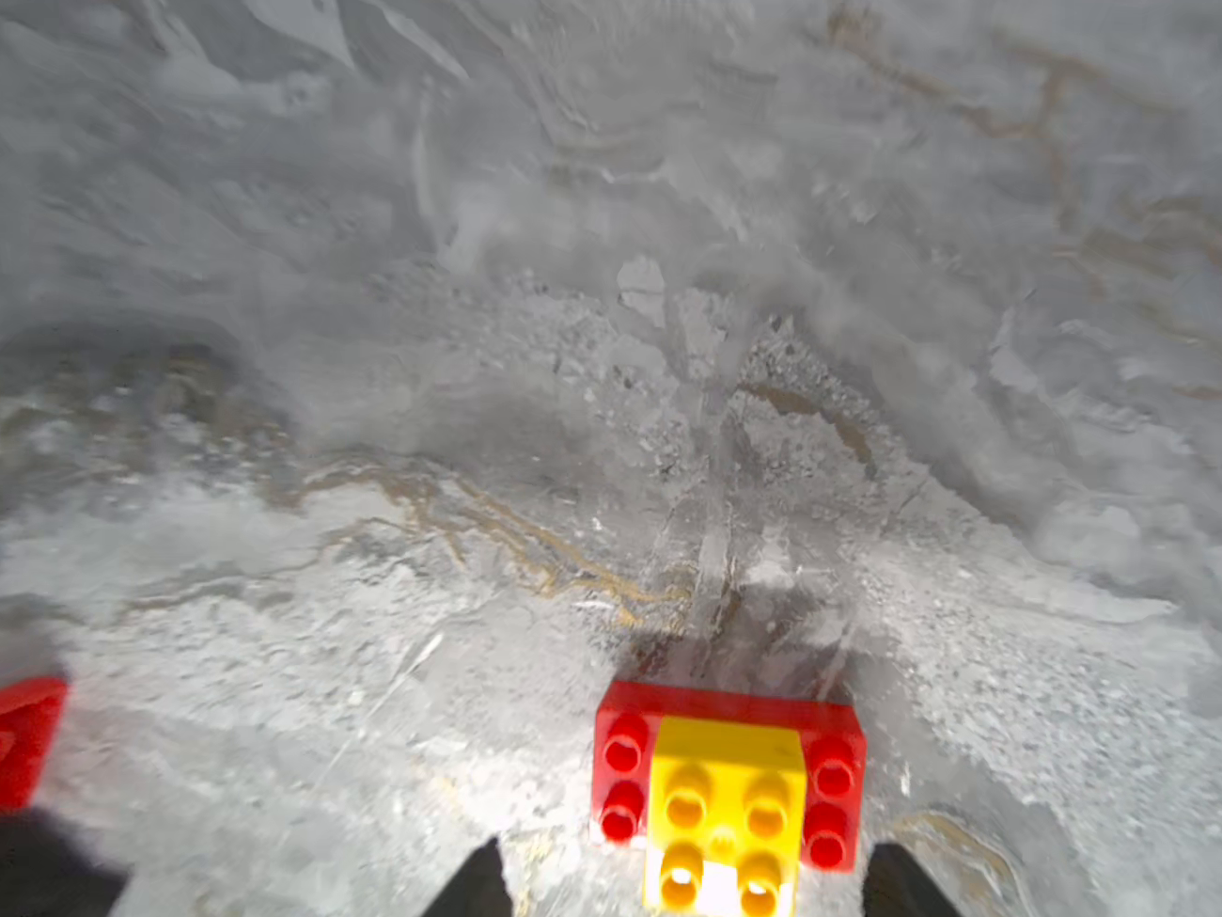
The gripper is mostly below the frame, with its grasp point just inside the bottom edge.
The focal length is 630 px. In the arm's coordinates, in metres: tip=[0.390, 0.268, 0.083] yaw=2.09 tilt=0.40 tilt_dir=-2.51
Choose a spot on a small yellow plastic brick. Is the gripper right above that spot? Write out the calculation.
Small yellow plastic brick: pixel (730, 774)
Going straight down, the gripper lands at: (706, 768)
Offset right in the image ≈ 0.005 m
Offset up in the image ≈ -0.001 m
Image right, in the arm's axes = (cos(yaw), sin(yaw)) = (cos(2.09), sin(2.09)) = (-0.496, 0.868)
Image up, in the arm's axes = (-sin(yaw), cos(yaw)) = (-0.868, -0.496)
Move = offset right × image right + offset up × image up = 0.005 × (-0.496, 0.868) + (-0.001) × (-0.868, -0.496) = (-0.002, 0.005) m
Target = tip + move = (0.390, 0.268) + (-0.002, 0.005) = (0.388, 0.273) m
Length of the move = √((-0.002)² + 0.005²) = 0.005 m
Lined up (within 0.02 m)? 0.005 < 0.02, so yes
